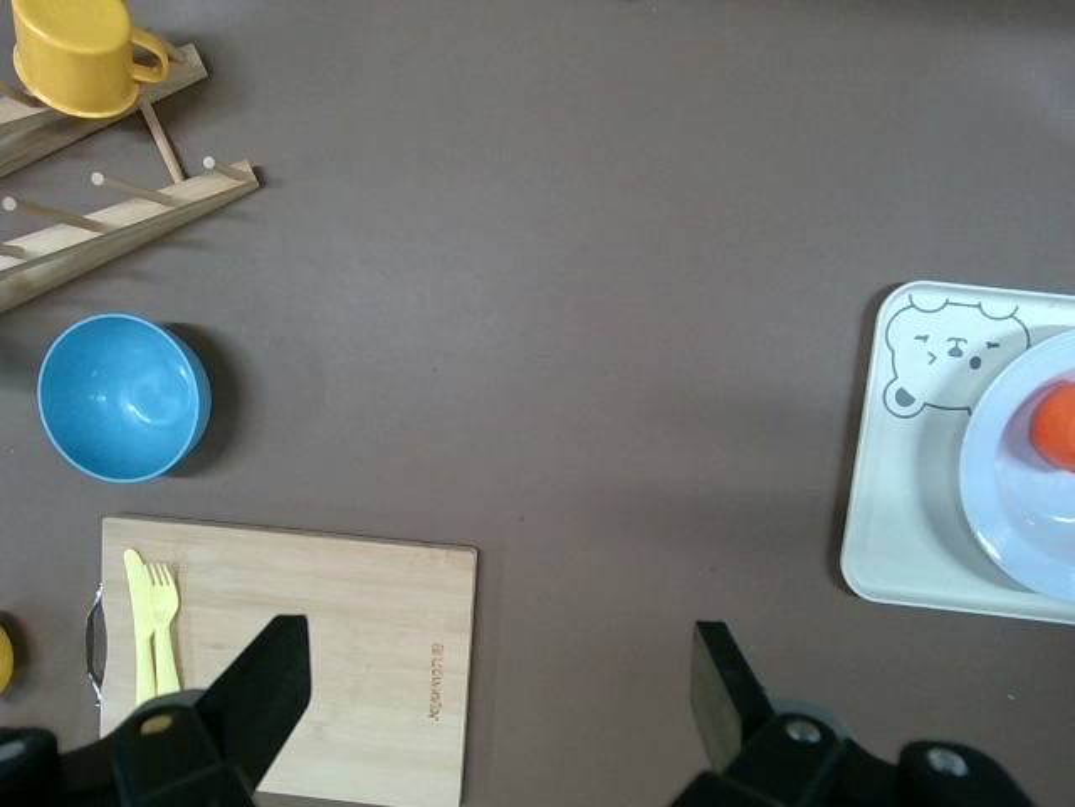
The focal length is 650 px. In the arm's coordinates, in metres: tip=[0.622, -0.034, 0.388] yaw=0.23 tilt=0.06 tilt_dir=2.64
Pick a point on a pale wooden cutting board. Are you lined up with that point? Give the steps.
Pale wooden cutting board: pixel (387, 604)
Spot straight below the gripper: (554, 462)
Gap right in the image ~ -0.145 m
Gap up in the image ~ -0.119 m
Image right, in the arm's axes = (cos(yaw), sin(yaw)) = (cos(0.23), sin(0.23)) = (0.974, 0.228)
Image up, in the arm's axes = (-sin(yaw), cos(yaw)) = (-0.228, 0.974)
Move = gap right * image right + gap up * image up = -0.145 * (0.974, 0.228) + (-0.119) * (-0.228, 0.974) = (-0.114, -0.149) m
New position = tip + move = (0.622, -0.034) + (-0.114, -0.149) = (0.508, -0.183) m
Length of the move = sqrt((-0.114)**2 + (-0.149)**2) = 0.188 m
Lined up (within 0.02 m)? 0.188 >= 0.02, so no
